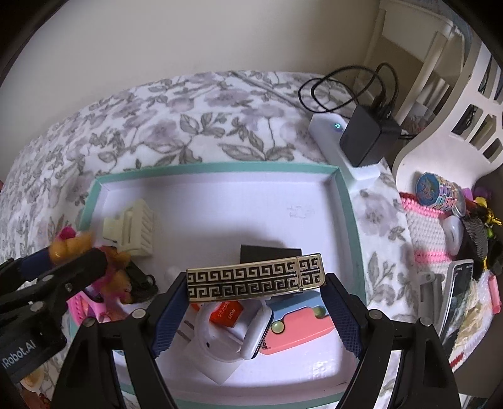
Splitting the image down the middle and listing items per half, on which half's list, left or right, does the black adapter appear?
right
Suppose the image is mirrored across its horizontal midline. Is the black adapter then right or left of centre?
right
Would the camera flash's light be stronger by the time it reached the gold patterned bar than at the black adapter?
yes
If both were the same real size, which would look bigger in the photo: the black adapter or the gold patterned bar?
the gold patterned bar
